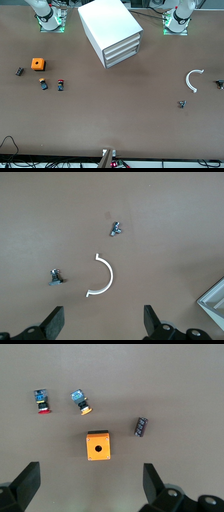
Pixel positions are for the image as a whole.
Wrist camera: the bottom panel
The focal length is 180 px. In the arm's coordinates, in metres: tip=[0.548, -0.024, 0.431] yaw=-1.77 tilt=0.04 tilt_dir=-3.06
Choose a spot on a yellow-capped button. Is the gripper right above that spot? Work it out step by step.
Yellow-capped button: pixel (80, 401)
Where the gripper would land: (99, 401)
Offset right in the picture ≈ -0.058 m
Offset up in the picture ≈ 0.006 m
Picture right, in the arm's axes = (cos(yaw), sin(yaw)) = (cos(-1.77), sin(-1.77)) = (-0.198, -0.980)
Picture up, in the arm's axes = (-sin(yaw), cos(yaw)) = (0.980, -0.198)
Move = offset right × picture right + offset up × picture up = -0.058 × (-0.198, -0.980) + 0.006 × (0.980, -0.198) = (0.017, 0.056) m
New position = tip + move = (0.548, -0.024) + (0.017, 0.056) = (0.565, 0.032) m
Length of the move = √(0.017² + 0.056²) = 0.059 m
Lined up (within 0.02 m)? 0.059 ≥ 0.02, so no
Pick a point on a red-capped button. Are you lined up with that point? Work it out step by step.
Red-capped button: pixel (41, 402)
Where the gripper would land: (99, 401)
Offset right in the picture ≈ -0.181 m
Offset up in the picture ≈ 0.006 m
Picture right, in the arm's axes = (cos(yaw), sin(yaw)) = (cos(-1.77), sin(-1.77)) = (-0.198, -0.980)
Picture up, in the arm's axes = (-sin(yaw), cos(yaw)) = (0.980, -0.198)
Move = offset right × picture right + offset up × picture up = -0.181 × (-0.198, -0.980) + 0.006 × (0.980, -0.198) = (0.042, 0.176) m
New position = tip + move = (0.548, -0.024) + (0.042, 0.176) = (0.590, 0.152) m
Length of the move = √(0.042² + 0.176²) = 0.181 m
Lined up (within 0.02 m)? 0.181 ≥ 0.02, so no
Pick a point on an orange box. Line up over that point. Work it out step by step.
Orange box: pixel (98, 446)
Where the gripper would land: (99, 401)
Offset right in the picture ≈ -0.004 m
Offset up in the picture ≈ -0.141 m
Picture right, in the arm's axes = (cos(yaw), sin(yaw)) = (cos(-1.77), sin(-1.77)) = (-0.198, -0.980)
Picture up, in the arm's axes = (-sin(yaw), cos(yaw)) = (0.980, -0.198)
Move = offset right × picture right + offset up × picture up = -0.004 × (-0.198, -0.980) + (-0.141) × (0.980, -0.198) = (-0.137, 0.032) m
New position = tip + move = (0.548, -0.024) + (-0.137, 0.032) = (0.411, 0.008) m
Length of the move = √((-0.137)² + 0.032²) = 0.141 m
Lined up before moving (within 0.02 m)? 0.141 ≥ 0.02, so no
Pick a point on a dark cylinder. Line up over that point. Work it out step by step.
Dark cylinder: pixel (141, 427)
Where the gripper would land: (99, 401)
Offset right in the picture ≈ 0.140 m
Offset up in the picture ≈ -0.087 m
Picture right, in the arm's axes = (cos(yaw), sin(yaw)) = (cos(-1.77), sin(-1.77)) = (-0.198, -0.980)
Picture up, in the arm's axes = (-sin(yaw), cos(yaw)) = (0.980, -0.198)
Move = offset right × picture right + offset up × picture up = 0.140 × (-0.198, -0.980) + (-0.087) × (0.980, -0.198) = (-0.113, -0.120) m
New position = tip + move = (0.548, -0.024) + (-0.113, -0.120) = (0.435, -0.144) m
Length of the move = √((-0.113)² + (-0.120)²) = 0.165 m
Lined up before moving (within 0.02 m)? 0.165 ≥ 0.02, so no
